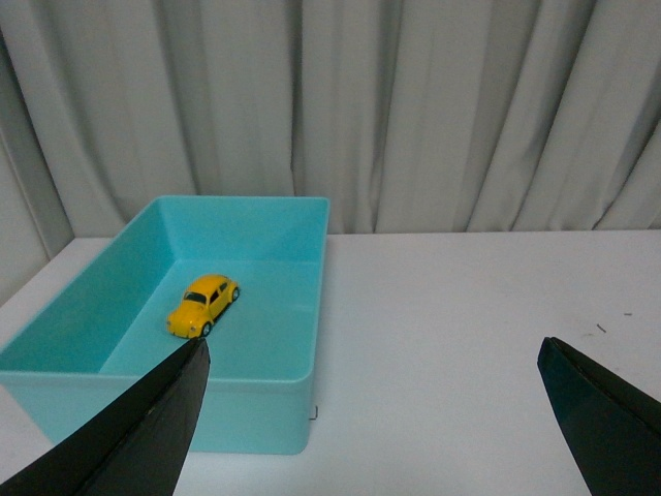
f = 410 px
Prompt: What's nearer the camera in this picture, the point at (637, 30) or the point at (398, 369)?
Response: The point at (398, 369).

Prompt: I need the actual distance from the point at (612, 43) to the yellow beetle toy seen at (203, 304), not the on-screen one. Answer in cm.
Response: 58.3 cm.

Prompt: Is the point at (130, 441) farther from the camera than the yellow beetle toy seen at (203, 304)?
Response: No.

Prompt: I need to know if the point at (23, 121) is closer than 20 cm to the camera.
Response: No.

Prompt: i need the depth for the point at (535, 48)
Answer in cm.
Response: 51.1 cm.

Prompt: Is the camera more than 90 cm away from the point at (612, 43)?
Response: No.

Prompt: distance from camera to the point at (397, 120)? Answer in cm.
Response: 55.5 cm.

